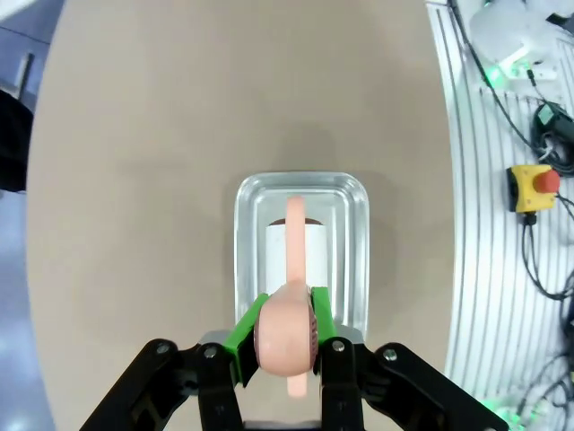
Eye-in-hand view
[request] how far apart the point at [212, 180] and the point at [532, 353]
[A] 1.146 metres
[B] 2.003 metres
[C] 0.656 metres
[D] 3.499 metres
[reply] [C] 0.656 metres
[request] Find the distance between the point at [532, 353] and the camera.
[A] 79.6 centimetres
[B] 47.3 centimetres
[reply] [B] 47.3 centimetres
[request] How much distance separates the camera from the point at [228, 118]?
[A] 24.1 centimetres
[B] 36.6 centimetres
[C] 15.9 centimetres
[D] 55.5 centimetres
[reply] [B] 36.6 centimetres
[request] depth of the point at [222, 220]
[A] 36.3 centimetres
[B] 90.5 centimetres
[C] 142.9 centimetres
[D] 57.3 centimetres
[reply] [A] 36.3 centimetres
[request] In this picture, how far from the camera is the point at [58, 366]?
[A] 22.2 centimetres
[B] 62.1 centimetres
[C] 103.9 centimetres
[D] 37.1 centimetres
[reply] [D] 37.1 centimetres
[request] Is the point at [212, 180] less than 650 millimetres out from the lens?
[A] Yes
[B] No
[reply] [A] Yes
